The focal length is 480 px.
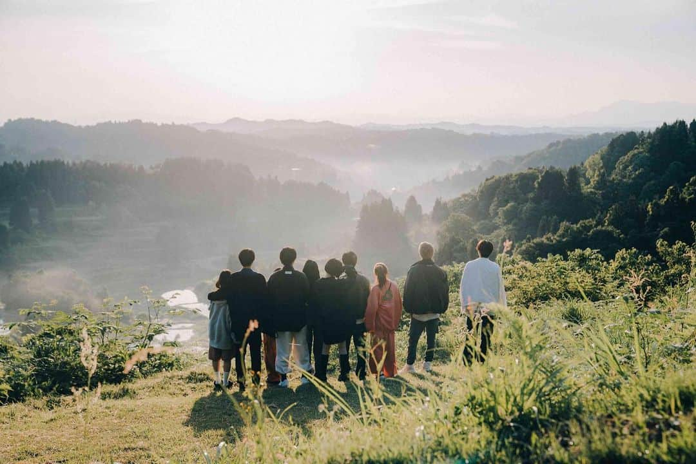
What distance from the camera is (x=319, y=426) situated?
5.71m

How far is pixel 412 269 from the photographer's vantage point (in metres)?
8.14

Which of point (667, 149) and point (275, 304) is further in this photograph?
point (667, 149)

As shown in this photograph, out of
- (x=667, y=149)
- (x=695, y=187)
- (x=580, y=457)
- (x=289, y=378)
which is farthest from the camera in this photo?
(x=667, y=149)

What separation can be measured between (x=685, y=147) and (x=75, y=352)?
75601 millimetres

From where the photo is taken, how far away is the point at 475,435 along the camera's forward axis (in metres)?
2.85

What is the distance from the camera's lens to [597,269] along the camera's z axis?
1342cm

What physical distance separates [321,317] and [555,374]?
5135mm

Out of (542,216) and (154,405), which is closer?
(154,405)

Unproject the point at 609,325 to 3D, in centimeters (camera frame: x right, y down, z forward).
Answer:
(221, 79, 405)

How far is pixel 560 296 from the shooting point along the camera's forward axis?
11656 mm

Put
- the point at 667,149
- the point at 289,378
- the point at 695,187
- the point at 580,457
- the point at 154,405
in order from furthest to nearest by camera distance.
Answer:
1. the point at 667,149
2. the point at 695,187
3. the point at 289,378
4. the point at 154,405
5. the point at 580,457

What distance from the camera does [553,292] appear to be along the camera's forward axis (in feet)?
38.3

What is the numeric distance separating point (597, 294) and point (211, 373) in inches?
399

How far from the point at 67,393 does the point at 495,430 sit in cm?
767

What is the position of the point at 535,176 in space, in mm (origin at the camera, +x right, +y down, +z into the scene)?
(31256, -9168, 79938)

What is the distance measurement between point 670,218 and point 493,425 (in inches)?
1731

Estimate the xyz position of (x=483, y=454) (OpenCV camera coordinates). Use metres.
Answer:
(0.75, 1.24, 2.67)

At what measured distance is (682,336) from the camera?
14.6ft

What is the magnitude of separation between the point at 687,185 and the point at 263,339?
45.8m

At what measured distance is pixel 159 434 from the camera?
5906 millimetres

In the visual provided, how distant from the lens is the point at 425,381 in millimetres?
7500

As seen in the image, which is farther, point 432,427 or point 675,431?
point 432,427
